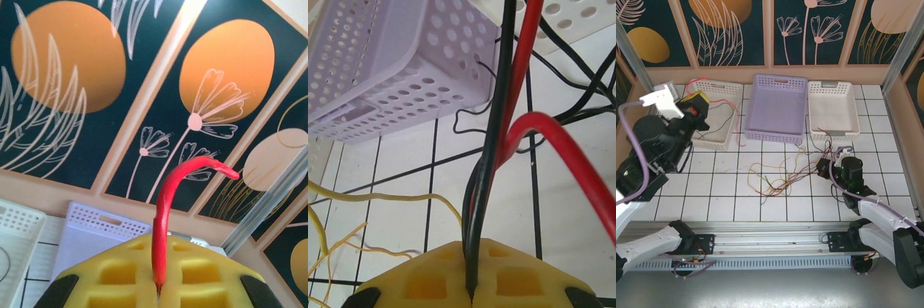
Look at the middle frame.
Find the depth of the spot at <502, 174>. Roughly 20.3 cm.
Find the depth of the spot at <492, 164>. 6.4 cm from the camera.
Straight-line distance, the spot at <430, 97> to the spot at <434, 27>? Looks like 5.6 cm.
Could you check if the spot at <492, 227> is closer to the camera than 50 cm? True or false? True
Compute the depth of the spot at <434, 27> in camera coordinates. Roughly 18.9 cm from the viewpoint.
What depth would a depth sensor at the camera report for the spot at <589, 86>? The camera is 17.0 cm from the spot at <589, 86>.
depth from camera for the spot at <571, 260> Somewhere near 15.4 cm.
